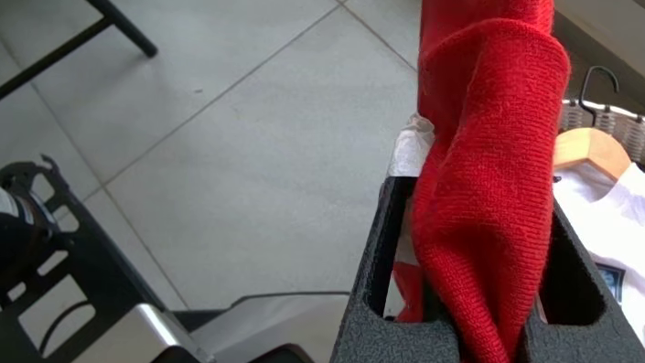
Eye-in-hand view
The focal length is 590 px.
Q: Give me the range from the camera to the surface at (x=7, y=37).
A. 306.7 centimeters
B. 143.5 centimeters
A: B.
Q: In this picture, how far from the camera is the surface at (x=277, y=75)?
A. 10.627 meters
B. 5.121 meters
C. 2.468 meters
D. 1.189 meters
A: D.
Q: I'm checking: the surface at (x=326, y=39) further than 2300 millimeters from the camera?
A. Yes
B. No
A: B.
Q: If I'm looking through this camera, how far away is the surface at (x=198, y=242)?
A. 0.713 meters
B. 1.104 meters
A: B.
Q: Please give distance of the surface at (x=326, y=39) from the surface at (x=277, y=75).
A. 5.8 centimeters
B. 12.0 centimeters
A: B.
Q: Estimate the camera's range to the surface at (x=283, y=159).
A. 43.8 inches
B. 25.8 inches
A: A.
